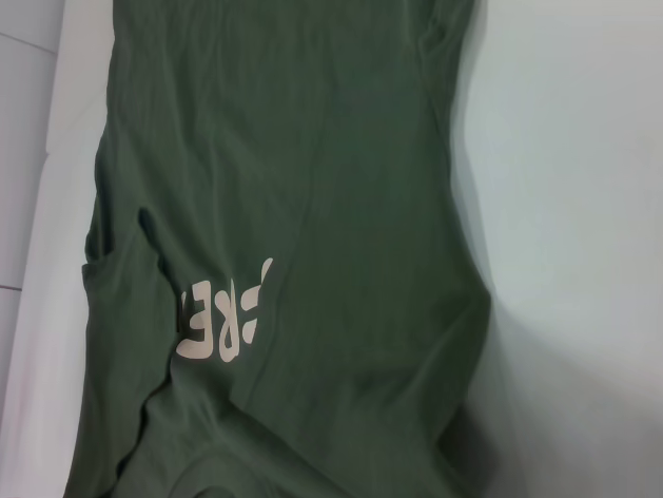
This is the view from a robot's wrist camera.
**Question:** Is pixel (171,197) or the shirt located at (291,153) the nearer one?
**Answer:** shirt located at (291,153)

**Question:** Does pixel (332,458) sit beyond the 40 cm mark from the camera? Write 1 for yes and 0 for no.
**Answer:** 0

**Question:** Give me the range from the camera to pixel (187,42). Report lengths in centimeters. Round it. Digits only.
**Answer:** 57

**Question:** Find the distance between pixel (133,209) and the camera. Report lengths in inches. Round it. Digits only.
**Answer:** 23

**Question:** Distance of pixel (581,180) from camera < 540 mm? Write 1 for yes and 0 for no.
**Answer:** 1

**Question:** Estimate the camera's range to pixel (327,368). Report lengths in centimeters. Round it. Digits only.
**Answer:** 31

